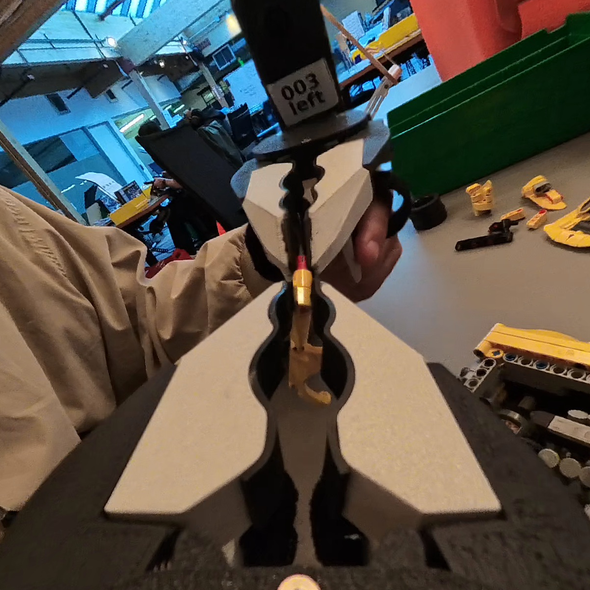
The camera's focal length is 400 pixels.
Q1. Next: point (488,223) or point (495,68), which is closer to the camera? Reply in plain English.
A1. Point (488,223) sits closer.

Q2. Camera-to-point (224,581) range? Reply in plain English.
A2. Looks like 4.8cm.

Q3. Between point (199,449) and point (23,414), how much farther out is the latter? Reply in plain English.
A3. Estimated 24.6cm.

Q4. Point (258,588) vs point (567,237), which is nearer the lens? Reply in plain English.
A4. Looks like point (258,588).

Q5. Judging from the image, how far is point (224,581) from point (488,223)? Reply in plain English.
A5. I'd say 46.2cm.

